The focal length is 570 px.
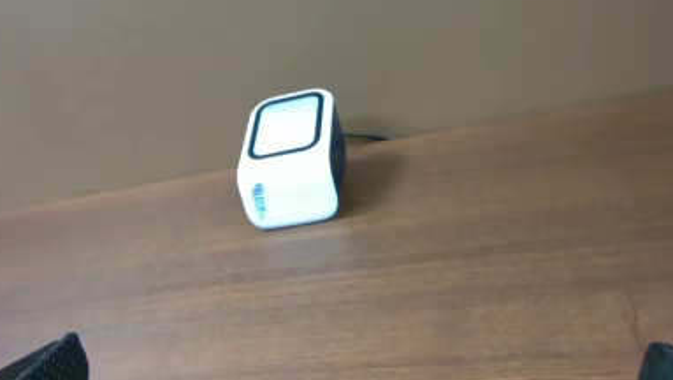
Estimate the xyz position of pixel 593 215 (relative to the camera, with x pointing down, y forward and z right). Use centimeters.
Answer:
(1.9, 41.5, 19.1)

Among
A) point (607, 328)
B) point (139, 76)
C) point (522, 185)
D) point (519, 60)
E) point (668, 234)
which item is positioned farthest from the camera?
point (139, 76)

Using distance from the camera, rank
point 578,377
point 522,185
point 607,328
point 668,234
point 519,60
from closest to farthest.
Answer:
point 578,377 < point 607,328 < point 668,234 < point 522,185 < point 519,60

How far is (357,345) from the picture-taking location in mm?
371

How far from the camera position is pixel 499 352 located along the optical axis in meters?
0.332

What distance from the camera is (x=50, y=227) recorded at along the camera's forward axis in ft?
2.290

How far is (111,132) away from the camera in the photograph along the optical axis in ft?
2.299

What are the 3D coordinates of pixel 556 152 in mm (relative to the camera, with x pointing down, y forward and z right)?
(-35, 509, 201)

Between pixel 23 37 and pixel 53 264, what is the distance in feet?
0.861

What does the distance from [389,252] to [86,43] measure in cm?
43.2

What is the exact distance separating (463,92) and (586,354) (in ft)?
1.126

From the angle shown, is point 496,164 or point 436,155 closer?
point 496,164

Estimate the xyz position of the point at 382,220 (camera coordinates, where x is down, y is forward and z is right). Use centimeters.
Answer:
(2.6, 49.7, 4.0)

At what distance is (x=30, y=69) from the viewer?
0.675 metres

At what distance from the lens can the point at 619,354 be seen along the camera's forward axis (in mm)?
305

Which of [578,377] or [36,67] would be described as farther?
[36,67]

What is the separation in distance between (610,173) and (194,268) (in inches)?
14.37

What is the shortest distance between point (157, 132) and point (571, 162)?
0.467 metres

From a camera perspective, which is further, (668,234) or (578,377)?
(668,234)

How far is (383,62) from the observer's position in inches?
23.36

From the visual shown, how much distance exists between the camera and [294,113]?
0.553 meters

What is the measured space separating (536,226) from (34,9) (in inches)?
22.62

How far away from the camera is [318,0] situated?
22.53 inches
